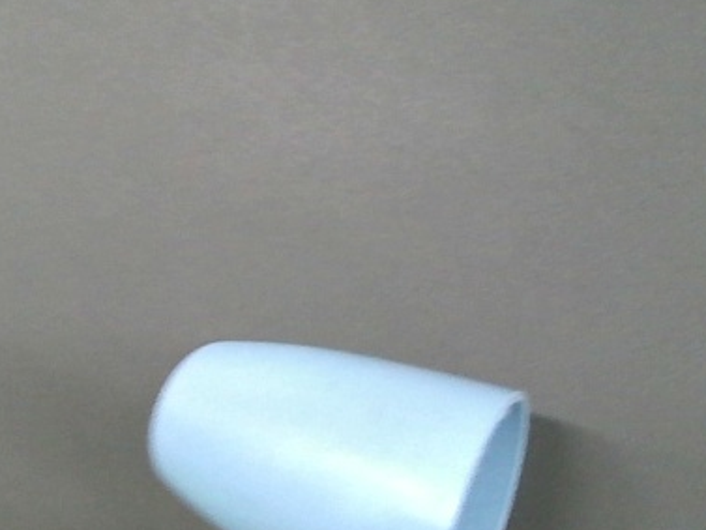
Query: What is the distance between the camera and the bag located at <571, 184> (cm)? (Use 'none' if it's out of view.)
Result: none
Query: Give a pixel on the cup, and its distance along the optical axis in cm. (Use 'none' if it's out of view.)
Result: <332, 495>, 18.7 centimeters
